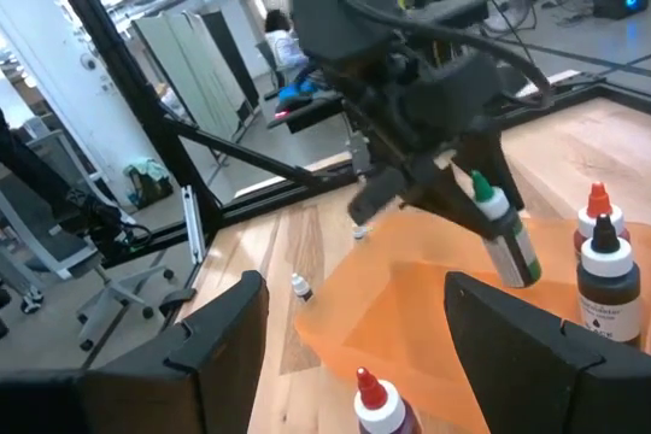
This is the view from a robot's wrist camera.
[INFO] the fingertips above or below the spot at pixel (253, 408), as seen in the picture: Above
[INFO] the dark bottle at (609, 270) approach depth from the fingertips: 13 cm
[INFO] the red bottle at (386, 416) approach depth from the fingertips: 7 cm
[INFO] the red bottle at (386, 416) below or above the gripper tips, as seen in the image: Below
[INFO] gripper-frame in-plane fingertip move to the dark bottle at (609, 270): Right 18 cm, down 6 cm
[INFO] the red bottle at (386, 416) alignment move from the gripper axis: Right 3 cm, down 12 cm
